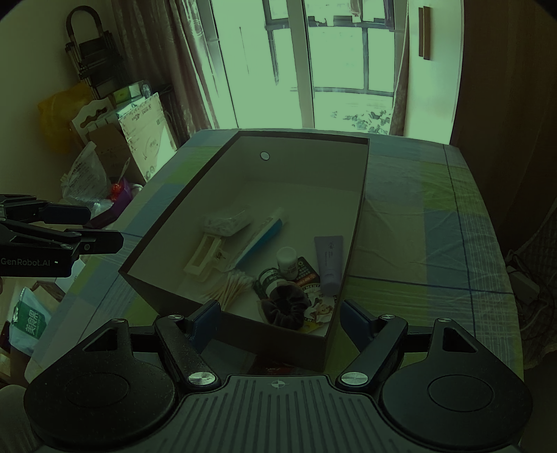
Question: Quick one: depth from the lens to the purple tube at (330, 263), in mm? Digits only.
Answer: 345

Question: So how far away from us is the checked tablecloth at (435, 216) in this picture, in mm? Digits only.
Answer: 408

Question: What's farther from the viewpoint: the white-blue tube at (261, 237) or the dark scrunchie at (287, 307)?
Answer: white-blue tube

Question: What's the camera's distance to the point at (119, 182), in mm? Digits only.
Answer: 1062

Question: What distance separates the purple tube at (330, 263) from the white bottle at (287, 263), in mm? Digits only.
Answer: 59

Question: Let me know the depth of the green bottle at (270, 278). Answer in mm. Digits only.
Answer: 336

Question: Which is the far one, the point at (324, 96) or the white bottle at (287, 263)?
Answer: point at (324, 96)

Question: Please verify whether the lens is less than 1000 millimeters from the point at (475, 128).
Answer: yes

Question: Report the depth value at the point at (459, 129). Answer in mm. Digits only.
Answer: 522

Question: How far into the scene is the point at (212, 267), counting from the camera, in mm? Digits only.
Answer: 377

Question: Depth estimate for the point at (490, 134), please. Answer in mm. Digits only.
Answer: 487

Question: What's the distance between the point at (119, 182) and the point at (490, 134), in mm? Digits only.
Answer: 1452

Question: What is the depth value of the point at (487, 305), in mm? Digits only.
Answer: 280

